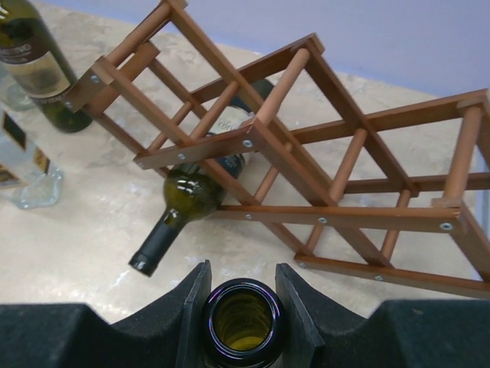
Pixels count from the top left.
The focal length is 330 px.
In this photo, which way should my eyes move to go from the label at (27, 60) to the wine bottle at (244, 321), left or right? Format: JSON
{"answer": "right"}
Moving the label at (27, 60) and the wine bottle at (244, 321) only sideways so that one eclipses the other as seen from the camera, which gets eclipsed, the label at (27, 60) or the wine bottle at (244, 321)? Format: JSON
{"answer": "the label"}
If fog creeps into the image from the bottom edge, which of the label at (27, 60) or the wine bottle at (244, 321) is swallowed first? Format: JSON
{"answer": "the wine bottle"}
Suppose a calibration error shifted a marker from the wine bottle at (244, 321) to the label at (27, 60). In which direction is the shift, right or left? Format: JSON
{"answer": "left"}
